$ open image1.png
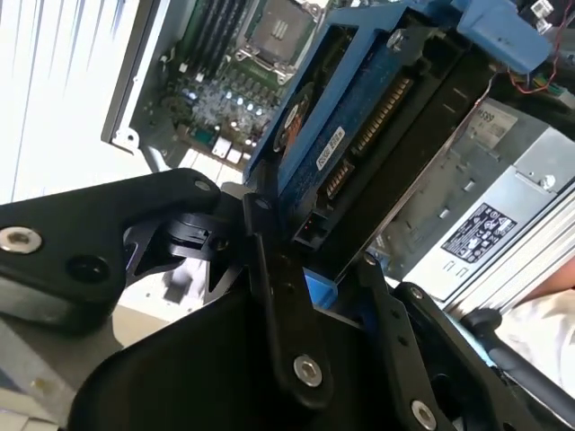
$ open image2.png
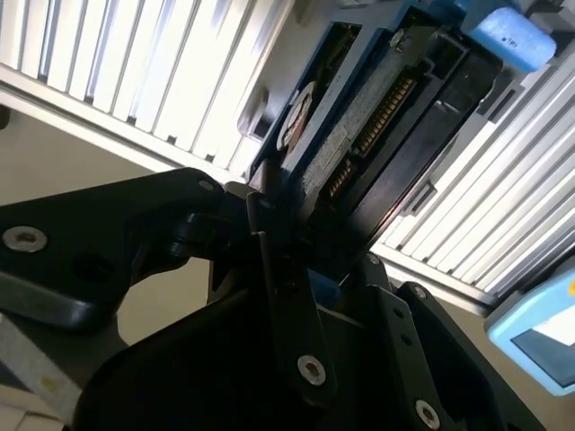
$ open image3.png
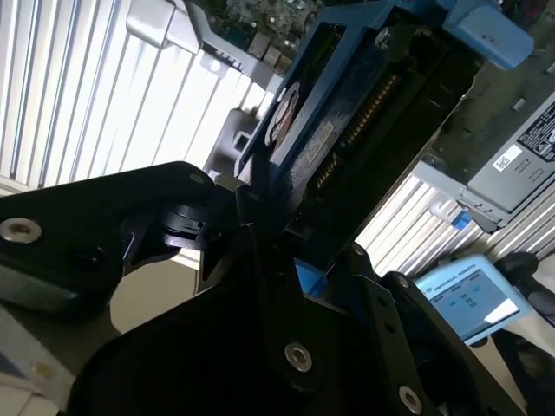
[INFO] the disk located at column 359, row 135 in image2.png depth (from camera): 10.7 cm
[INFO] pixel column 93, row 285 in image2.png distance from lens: 6.2 cm
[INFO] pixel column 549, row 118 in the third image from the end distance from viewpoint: 37.9 cm
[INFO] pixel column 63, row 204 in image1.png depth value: 7.3 cm
